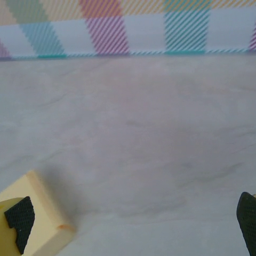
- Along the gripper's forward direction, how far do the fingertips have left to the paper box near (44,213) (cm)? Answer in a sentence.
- The approach-axis offset between the TCP and the paper box near (44,213) is 11.4 cm.
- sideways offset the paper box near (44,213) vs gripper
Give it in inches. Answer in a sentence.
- Relative to the jaws, the side-to-side position of the paper box near (44,213) is 4.3 in left.
